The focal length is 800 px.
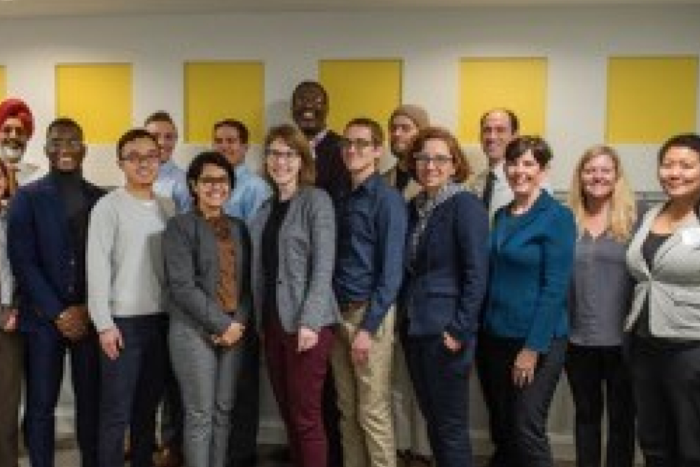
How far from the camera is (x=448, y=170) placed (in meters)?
3.10

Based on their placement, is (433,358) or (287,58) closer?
(433,358)

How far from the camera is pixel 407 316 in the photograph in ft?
10.3

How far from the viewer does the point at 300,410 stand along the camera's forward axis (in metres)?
3.15

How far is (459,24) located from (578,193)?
5.16 ft

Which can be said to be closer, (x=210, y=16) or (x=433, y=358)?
(x=433, y=358)

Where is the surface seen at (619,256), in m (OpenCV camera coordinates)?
(1.03, 0.09, 3.12)

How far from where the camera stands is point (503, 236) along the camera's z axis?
3029mm

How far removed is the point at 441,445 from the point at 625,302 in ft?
2.97

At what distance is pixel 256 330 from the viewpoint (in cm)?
338

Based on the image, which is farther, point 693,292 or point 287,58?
point 287,58

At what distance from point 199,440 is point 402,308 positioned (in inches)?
39.6

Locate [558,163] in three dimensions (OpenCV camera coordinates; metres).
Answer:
(1.14, -0.38, 4.46)

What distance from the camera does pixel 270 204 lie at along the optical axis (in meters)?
3.21

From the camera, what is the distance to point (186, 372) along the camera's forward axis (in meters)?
3.19

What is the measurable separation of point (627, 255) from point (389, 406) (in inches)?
43.1

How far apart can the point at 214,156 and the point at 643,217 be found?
1.69 metres

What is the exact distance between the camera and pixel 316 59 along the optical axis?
4.48m

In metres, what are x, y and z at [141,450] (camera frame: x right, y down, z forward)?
(-0.94, 0.97, 3.49)

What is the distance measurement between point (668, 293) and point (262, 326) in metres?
1.52

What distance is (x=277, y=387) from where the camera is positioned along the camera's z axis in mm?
3211
